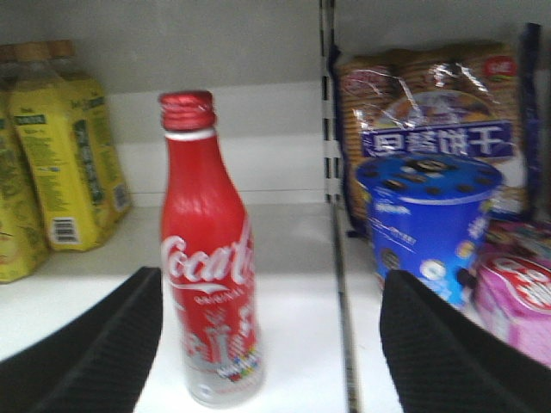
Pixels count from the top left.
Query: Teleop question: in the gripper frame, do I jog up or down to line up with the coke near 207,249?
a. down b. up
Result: a
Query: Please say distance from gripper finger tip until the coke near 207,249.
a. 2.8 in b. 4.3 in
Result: b
